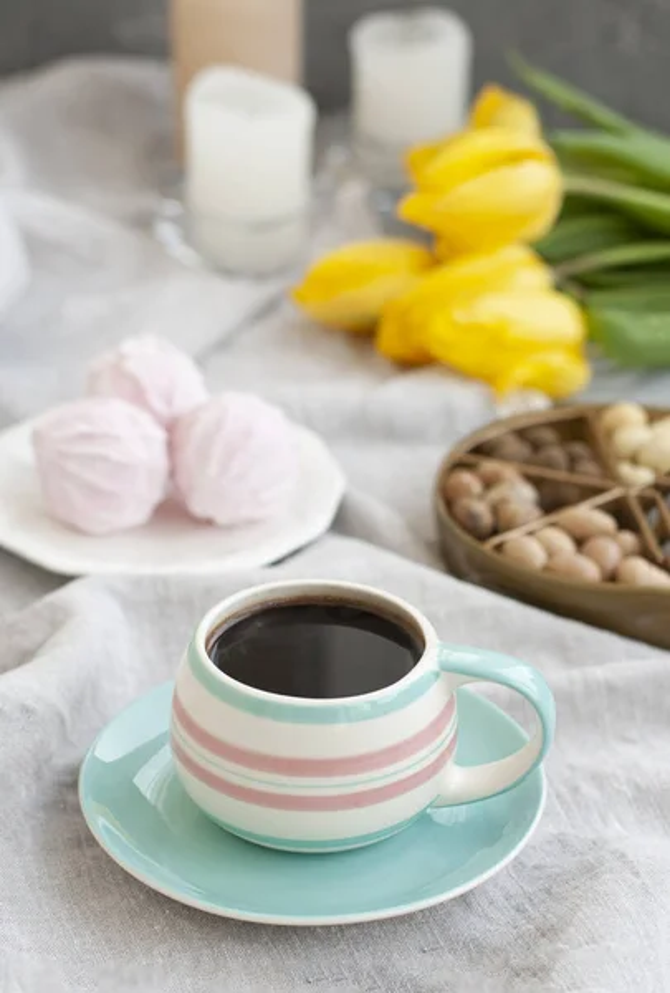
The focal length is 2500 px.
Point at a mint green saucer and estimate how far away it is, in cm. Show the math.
Location: (295, 879)
Edge pixels: (86, 820), (523, 843)
Size in the image = sqrt((523 - 86)**2 + (843 - 820)**2) = 438 px
True size ~ 13.7 cm
Distance from the camera = focal length * true size / size in the image = 2500 * 13.7 / 438 = 78.2 cm
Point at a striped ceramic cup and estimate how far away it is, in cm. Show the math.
Location: (339, 737)
Edge pixels: (174, 743), (551, 724)
Size in the image = sqrt((551 - 174)**2 + (743 - 724)**2) = 377 px
True size ~ 11.6 cm
Distance from the camera = focal length * true size / size in the image = 2500 * 11.6 / 377 = 76.9 cm
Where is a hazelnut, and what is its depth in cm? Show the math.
Location: (586, 522)
Edge pixels: (558, 520), (616, 525)
Size in the image = sqrt((616 - 558)**2 + (525 - 520)**2) = 58 px
True size ~ 2.3 cm
Distance from the camera = focal length * true size / size in the image = 2500 * 2.3 / 58 = 99.1 cm
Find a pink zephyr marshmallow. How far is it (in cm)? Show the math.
Location: (101, 464)
Edge pixels: (50, 411), (149, 517)
Size in the image = sqrt((149 - 50)**2 + (517 - 411)**2) = 145 px
True size ~ 5.6 cm
Distance from the camera = focal length * true size / size in the image = 2500 * 5.6 / 145 = 96.6 cm
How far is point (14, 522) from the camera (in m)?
0.989
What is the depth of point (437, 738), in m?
0.779
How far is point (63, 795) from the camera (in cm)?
84.2
